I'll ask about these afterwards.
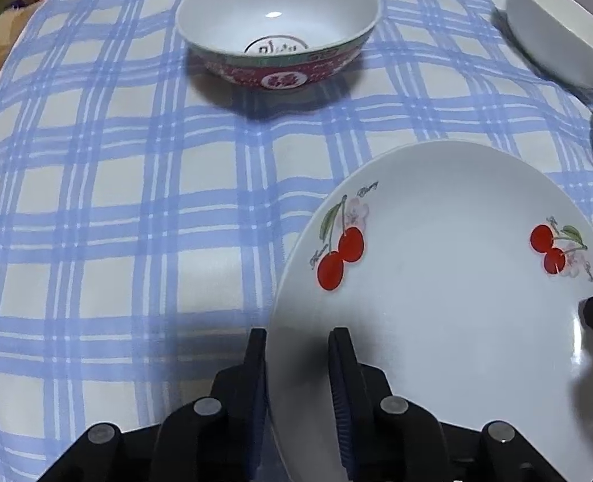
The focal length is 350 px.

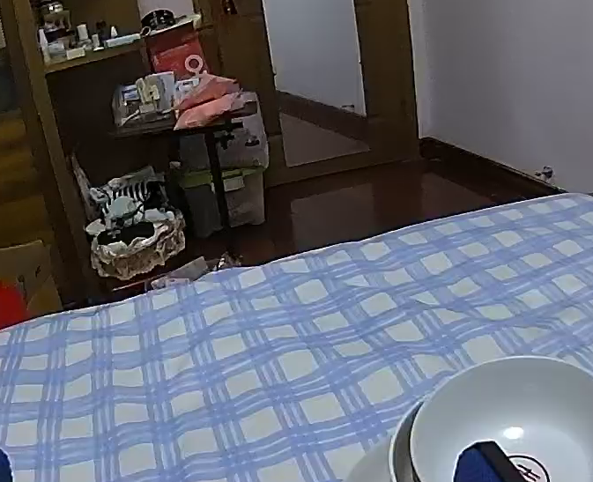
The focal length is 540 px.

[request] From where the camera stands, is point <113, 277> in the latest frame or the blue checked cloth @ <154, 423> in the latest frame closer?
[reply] the blue checked cloth @ <154, 423> in the latest frame
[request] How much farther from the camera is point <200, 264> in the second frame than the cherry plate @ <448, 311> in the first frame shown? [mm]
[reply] 1252 mm
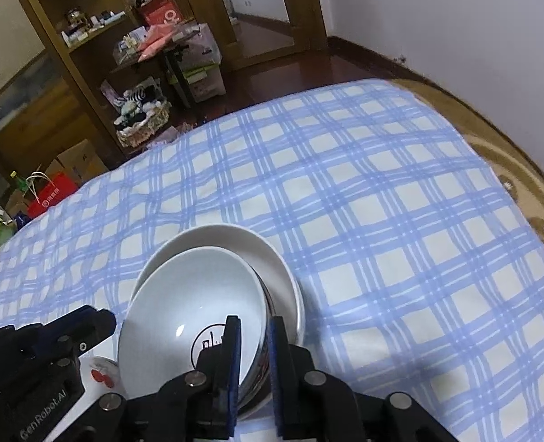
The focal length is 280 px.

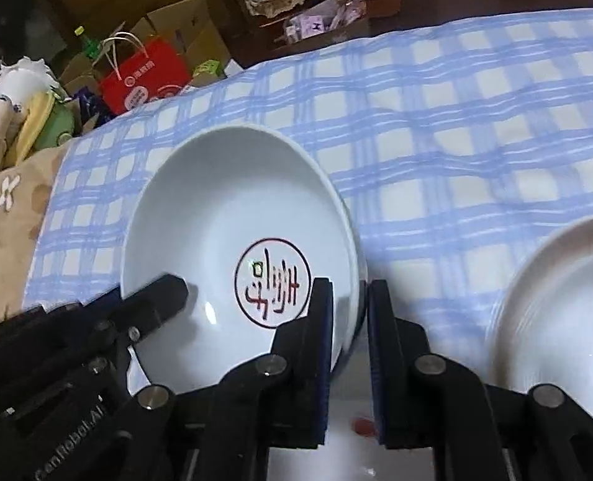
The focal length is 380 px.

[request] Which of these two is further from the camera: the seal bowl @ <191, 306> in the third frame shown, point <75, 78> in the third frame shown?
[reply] point <75, 78> in the third frame shown
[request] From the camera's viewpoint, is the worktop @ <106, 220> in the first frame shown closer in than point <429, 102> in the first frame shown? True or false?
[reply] true
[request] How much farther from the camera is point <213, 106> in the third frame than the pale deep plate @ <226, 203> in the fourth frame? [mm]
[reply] 1284 mm
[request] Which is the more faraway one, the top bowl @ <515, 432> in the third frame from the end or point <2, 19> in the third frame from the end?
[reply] point <2, 19> in the third frame from the end
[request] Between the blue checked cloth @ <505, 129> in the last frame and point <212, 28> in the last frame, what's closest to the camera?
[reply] the blue checked cloth @ <505, 129> in the last frame
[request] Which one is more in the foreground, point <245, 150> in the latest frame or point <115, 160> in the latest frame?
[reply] point <245, 150> in the latest frame
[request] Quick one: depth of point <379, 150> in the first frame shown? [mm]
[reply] 177 mm
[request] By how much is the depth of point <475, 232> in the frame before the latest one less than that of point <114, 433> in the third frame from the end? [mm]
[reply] 193 mm
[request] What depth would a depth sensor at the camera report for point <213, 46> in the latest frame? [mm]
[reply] 1085 mm
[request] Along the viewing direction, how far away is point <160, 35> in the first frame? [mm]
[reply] 209 mm
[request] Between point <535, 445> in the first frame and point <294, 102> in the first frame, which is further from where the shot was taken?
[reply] point <294, 102> in the first frame
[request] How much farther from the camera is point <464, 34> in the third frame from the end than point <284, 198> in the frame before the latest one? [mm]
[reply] 1729 mm
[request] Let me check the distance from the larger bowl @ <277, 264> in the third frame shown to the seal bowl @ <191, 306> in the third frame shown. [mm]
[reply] 77 mm
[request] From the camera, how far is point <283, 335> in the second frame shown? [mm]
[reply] 504 mm
